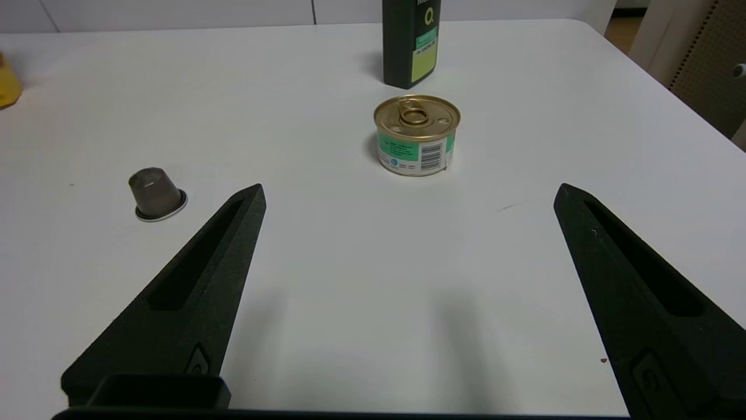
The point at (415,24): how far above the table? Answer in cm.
Relative to the table, the height of the point at (415,24) is 6.8 centimetres.

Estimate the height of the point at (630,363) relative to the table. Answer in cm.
The point at (630,363) is 11.1 centimetres above the table.

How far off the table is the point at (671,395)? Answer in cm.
Measured up from the table, the point at (671,395) is at 11.8 centimetres.

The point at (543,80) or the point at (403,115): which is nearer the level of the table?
Of the point at (543,80) and the point at (403,115), the point at (543,80) is lower.

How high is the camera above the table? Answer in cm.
The camera is 19.0 centimetres above the table.

